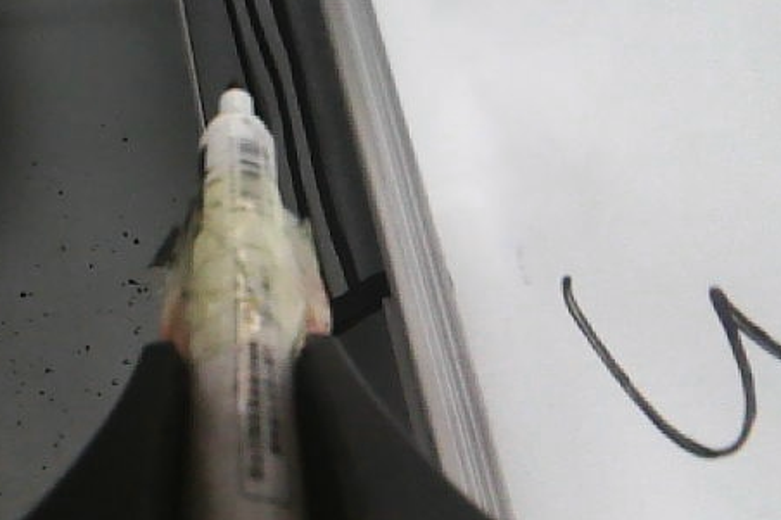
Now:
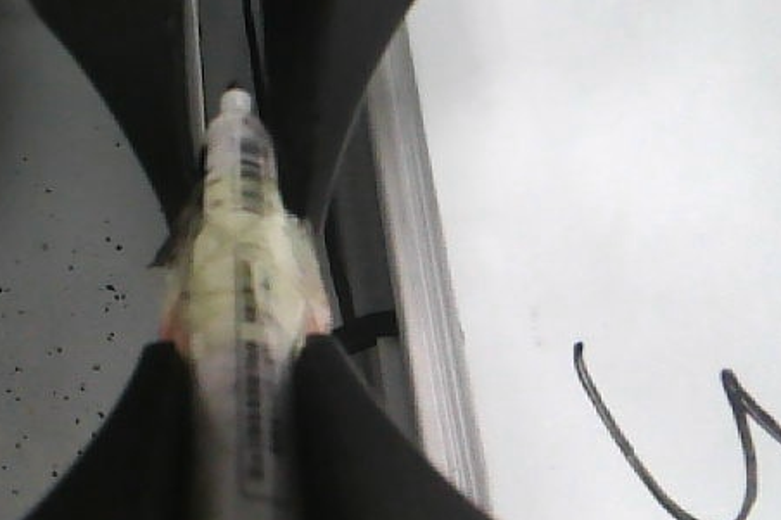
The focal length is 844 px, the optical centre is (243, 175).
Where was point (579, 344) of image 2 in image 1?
[567, 278]
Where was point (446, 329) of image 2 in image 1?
[435, 278]
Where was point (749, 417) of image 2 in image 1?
[741, 333]
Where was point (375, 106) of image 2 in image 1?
[347, 69]
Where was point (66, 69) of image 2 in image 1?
[66, 70]
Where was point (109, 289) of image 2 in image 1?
[131, 283]
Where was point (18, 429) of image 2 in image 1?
[54, 429]
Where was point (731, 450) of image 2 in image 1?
[727, 369]
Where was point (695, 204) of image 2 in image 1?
[669, 125]
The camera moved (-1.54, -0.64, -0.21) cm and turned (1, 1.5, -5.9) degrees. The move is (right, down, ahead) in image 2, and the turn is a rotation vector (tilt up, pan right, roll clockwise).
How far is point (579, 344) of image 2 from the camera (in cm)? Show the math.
Same point in image 1: (567, 278)
Lens distortion: small
With the camera's turn undone = (567, 278) rotated by (-1, -1.5, 5.9) degrees = (530, 323)
Shift in x = 530 - 579 = -49 px
Pixels from centre = 530 - 243 = 287 px
Depth = (focal length × move right - pixels from centre × move ahead) / shift = (844 × (-1.54) - 287 × (-0.21)) / (-49) = (-1299.76 - (-60.27)) / (-49) = -1239.49 / (-49) = 25.3 cm
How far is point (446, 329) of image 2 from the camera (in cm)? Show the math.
Same point in image 1: (435, 278)
Lens distortion: small
With the camera's turn undone = (435, 278) rotated by (-1, -1.5, 5.9) degrees = (400, 310)
Shift in x = 400 - 446 = -46 px
Pixels from centre = 400 - 243 = 157 px
Depth = (focal length × move right - pixels from centre × move ahead) / shift = (844 × (-1.54) - 157 × (-0.21)) / (-46) = (-1299.76 - (-32.97)) / (-46) = -1266.79 / (-46) = 27.5 cm
